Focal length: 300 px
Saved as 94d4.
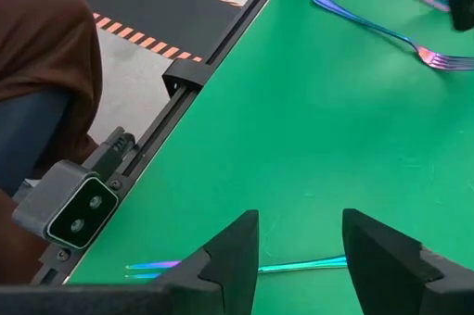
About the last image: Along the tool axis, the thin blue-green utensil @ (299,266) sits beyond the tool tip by 8.3 centimetres.
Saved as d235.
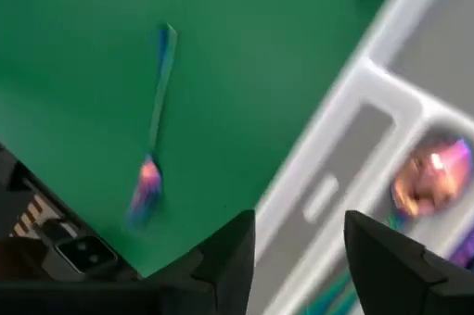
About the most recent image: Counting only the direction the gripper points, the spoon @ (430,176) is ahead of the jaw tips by 9.7 centimetres.
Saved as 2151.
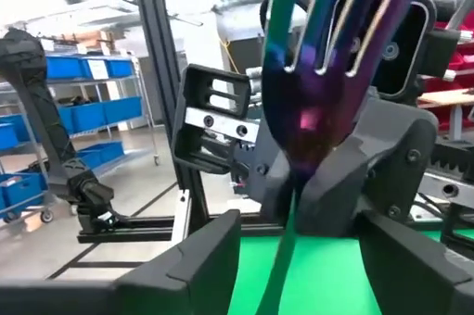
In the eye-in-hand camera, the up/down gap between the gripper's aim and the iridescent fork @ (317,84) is 4.8 centimetres up.
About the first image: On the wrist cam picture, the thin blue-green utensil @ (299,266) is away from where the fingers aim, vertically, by 8.7 centimetres down.
